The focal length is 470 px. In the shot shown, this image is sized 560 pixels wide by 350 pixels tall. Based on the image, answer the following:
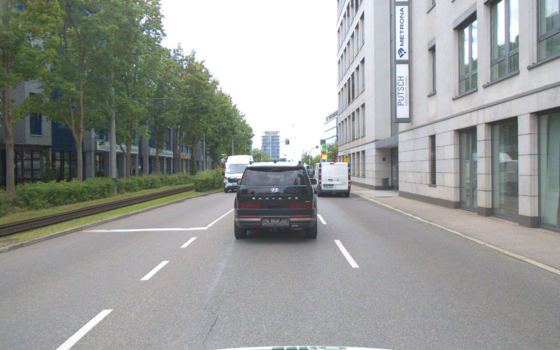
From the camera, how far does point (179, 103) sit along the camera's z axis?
43840 millimetres

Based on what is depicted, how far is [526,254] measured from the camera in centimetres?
849

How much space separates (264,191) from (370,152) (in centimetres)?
2573

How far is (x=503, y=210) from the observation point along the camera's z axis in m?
14.2

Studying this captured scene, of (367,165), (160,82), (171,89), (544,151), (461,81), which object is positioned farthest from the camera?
(171,89)

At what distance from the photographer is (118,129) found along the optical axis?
3125 centimetres

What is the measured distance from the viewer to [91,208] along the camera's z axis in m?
22.4

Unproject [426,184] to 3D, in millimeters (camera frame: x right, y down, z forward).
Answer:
(6298, 516, 20880)

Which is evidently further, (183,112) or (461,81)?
(183,112)

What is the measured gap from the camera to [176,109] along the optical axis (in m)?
43.5

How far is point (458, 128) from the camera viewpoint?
16.9 meters

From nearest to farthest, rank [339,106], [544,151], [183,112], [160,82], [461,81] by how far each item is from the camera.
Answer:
1. [544,151]
2. [461,81]
3. [160,82]
4. [183,112]
5. [339,106]

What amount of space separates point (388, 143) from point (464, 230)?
16.8 m

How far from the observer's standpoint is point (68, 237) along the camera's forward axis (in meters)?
12.1

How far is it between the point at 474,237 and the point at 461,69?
8.65m

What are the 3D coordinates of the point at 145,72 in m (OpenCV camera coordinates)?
(-10.86, -7.44, 36.92)

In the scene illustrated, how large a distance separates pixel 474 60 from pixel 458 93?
146 centimetres

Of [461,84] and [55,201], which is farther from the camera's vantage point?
[55,201]

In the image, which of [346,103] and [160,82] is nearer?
[160,82]

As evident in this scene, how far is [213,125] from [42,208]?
51999 millimetres

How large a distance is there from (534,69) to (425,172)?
31.0ft

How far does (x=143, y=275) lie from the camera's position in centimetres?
714

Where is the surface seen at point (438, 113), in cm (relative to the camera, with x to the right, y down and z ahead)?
(626, -227, 1913)
